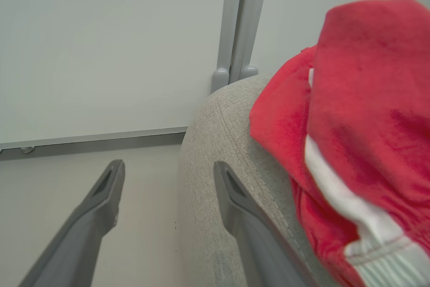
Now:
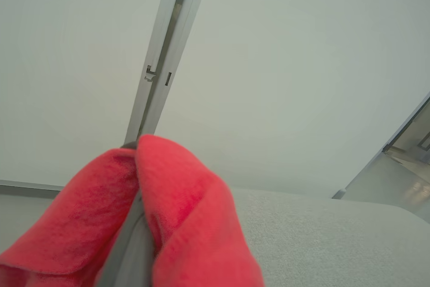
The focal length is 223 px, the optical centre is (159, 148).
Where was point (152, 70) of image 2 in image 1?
out of view
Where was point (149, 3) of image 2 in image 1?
out of view
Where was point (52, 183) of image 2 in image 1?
[145, 128]
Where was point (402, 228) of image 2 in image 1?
out of view
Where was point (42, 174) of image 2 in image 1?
[132, 121]
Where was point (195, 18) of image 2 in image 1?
out of view
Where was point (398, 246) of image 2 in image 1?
out of view
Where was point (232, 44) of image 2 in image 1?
out of view
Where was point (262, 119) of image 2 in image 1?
out of view
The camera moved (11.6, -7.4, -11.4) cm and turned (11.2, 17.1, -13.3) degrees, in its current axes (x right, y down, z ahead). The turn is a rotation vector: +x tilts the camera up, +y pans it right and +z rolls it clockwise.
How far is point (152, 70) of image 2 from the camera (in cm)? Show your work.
Same point in image 1: out of view, so can't triangulate
Depth ≈ 56.5 cm
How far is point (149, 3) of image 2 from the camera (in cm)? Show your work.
Same point in image 1: out of view, so can't triangulate
Depth ≈ 48.4 cm
